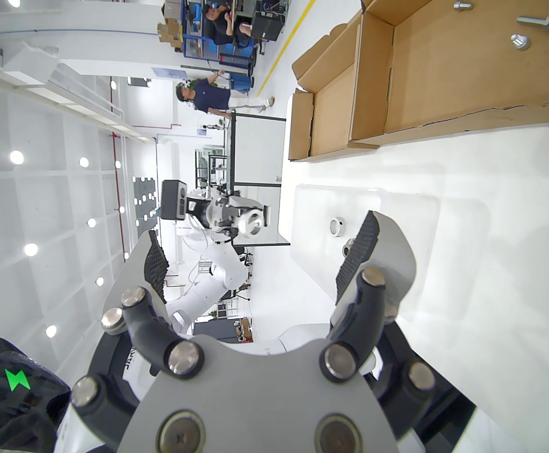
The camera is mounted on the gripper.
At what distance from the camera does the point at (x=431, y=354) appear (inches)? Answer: Approximately 10.9 inches.
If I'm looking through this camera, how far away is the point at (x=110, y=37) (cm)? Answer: I'd estimate 331.9 centimeters.
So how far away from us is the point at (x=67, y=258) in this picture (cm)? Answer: Depth: 412.8 centimeters.
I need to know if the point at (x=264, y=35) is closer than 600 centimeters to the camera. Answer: yes
